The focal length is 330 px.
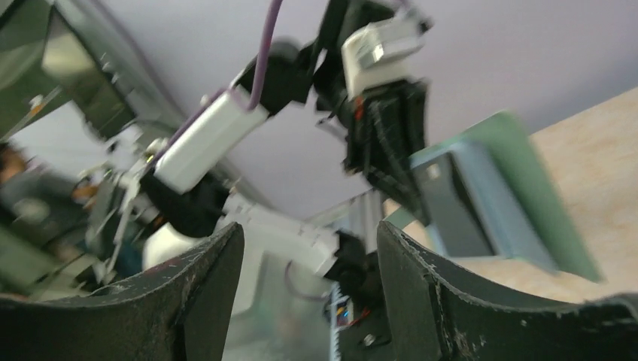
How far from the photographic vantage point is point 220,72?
0.686m

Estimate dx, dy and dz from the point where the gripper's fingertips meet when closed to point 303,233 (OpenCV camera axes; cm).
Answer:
(-2.1, 6.2, 37.8)

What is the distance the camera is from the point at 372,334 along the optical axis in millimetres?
551

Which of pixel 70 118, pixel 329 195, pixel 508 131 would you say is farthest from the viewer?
pixel 70 118

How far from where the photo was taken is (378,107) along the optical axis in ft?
0.898

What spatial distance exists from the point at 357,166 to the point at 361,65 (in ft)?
0.334

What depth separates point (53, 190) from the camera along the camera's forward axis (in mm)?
2334

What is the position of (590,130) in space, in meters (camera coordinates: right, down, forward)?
(0.505, -0.097, 0.599)

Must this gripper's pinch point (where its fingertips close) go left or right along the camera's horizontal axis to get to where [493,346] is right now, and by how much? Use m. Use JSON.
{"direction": "right", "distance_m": 0.033}

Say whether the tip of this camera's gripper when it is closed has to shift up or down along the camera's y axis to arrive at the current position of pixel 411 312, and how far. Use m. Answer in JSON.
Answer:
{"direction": "down", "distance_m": 0.018}

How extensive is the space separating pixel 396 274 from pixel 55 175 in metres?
3.042

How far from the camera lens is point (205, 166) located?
41.4cm

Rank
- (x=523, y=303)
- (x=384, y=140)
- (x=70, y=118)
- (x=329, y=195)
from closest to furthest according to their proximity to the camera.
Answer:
(x=523, y=303), (x=384, y=140), (x=329, y=195), (x=70, y=118)

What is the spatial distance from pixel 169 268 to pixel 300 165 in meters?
0.739

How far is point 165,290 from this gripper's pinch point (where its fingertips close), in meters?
0.081

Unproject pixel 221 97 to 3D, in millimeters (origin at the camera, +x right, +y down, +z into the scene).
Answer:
(-109, -96, 363)

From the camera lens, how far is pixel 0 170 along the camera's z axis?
2243 millimetres

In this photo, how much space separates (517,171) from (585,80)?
2.018ft

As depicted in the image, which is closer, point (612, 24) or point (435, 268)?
point (435, 268)

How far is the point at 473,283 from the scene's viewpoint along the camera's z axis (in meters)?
0.079

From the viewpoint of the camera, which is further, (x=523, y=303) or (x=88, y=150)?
(x=88, y=150)

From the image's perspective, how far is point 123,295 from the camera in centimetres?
6.8

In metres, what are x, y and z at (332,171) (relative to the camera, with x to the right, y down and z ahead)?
(0.033, -0.028, 0.835)

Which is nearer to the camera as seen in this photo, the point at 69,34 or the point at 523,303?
the point at 523,303

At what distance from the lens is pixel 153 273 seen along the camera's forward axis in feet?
0.285

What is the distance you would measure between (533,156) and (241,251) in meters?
0.208

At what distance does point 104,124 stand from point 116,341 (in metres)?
0.780
